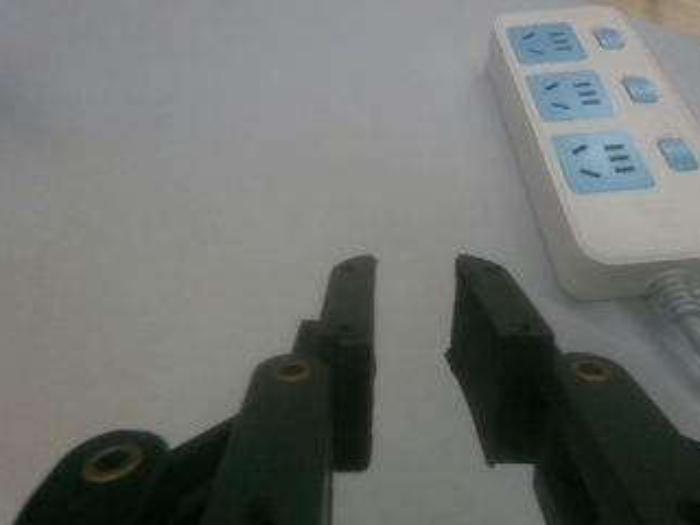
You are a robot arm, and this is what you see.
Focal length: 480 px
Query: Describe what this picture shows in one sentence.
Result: A dark two-fingered gripper is held open over a pale surface, with a white power strip with blue sockets and switches at the upper right.
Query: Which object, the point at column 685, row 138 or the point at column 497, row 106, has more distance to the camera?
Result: the point at column 497, row 106
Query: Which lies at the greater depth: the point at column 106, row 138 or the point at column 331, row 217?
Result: the point at column 106, row 138
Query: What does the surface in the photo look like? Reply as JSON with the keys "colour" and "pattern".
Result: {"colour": "light grey", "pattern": "plain"}
